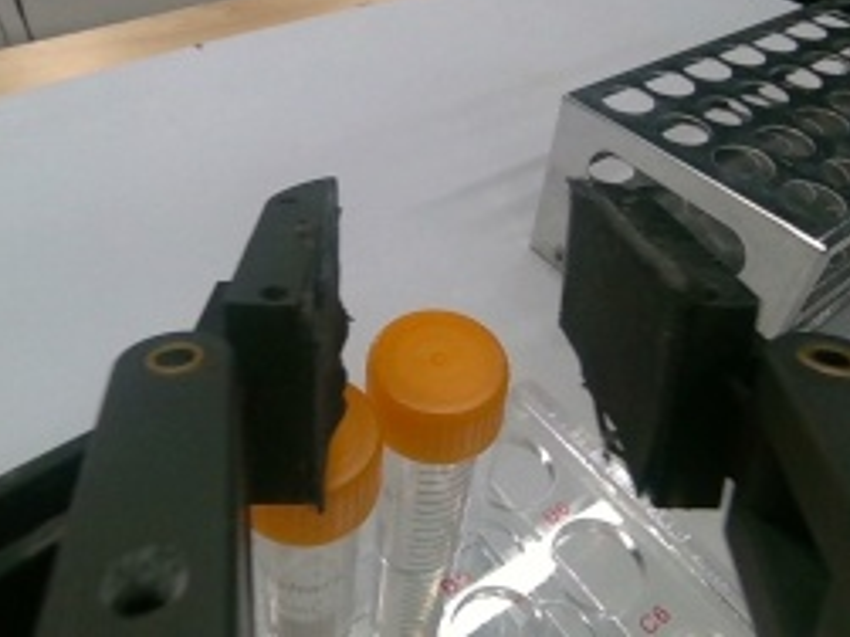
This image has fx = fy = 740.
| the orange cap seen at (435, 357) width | 0.02 meters. |
